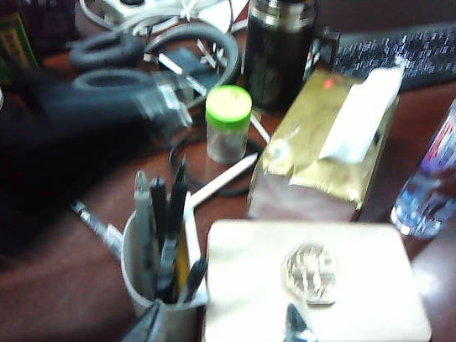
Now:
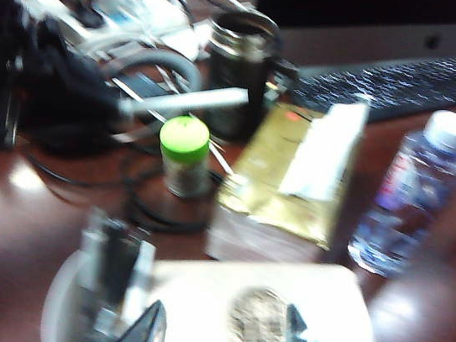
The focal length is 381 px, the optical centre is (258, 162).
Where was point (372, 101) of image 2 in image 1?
[408, 69]
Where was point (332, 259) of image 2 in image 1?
[372, 219]
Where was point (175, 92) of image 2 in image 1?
[214, 64]
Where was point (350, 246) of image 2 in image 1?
[390, 210]
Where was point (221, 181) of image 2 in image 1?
[263, 148]
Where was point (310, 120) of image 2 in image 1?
[348, 87]
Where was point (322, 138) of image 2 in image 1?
[364, 104]
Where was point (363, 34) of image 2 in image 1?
[401, 0]
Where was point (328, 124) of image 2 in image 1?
[366, 90]
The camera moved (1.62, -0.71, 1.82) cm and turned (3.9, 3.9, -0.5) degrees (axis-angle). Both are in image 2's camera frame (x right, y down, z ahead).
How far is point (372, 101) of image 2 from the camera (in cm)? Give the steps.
Match in image 1: (408, 69)
Lens distortion: small
Without the rotation = (408, 69) rotated by (-3.9, -3.9, 0.5) degrees = (378, 99)
Parallax in x = 378 − 372 = 6 px, too small to triangulate
Estimated depth ≈ 63.5 cm
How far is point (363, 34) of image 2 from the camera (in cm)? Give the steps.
Match in image 1: (401, 0)
Lens distortion: small
Without the rotation = (401, 0) rotated by (-3.9, -3.9, 0.5) degrees = (370, 34)
Parallax in x = 370 − 363 = 7 px, too small to triangulate
Estimated depth ≈ 57.2 cm
